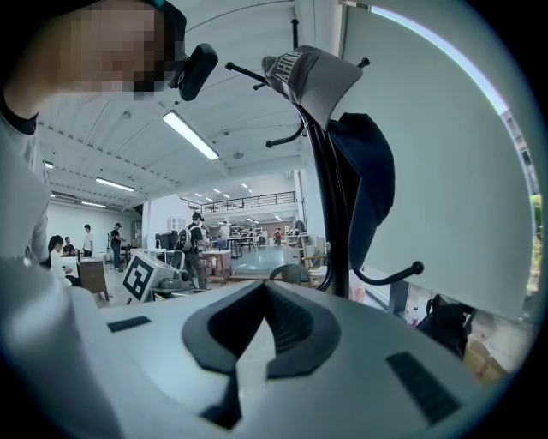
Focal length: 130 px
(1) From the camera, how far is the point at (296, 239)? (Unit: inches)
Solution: The point at (296, 239) has a depth from the camera of 124.2 in.
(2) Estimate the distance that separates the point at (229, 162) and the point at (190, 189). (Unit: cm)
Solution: The distance of the point at (229, 162) from the point at (190, 189) is about 147.2 cm.
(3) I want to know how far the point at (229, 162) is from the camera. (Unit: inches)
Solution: Measured from the camera, the point at (229, 162) is 113.7 in away.
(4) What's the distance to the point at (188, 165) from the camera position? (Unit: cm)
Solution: The range from the camera to the point at (188, 165) is 268.6 cm.
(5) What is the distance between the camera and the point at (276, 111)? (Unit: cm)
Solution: The camera is separated from the point at (276, 111) by 164.2 cm.
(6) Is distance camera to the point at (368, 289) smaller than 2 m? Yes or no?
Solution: yes
